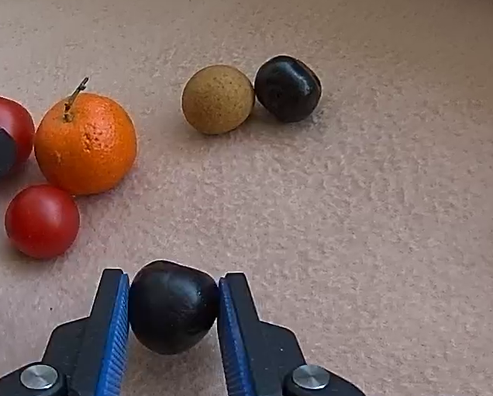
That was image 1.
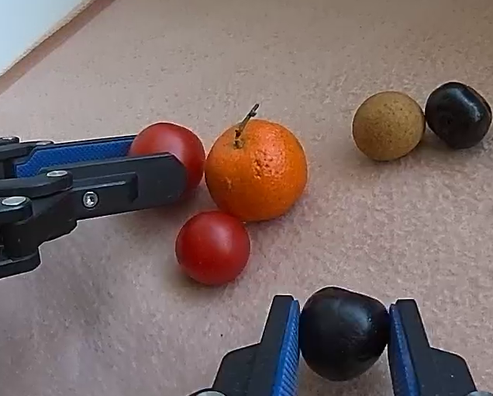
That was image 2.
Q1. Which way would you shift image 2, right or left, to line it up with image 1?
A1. left

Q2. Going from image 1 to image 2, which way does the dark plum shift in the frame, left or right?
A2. right

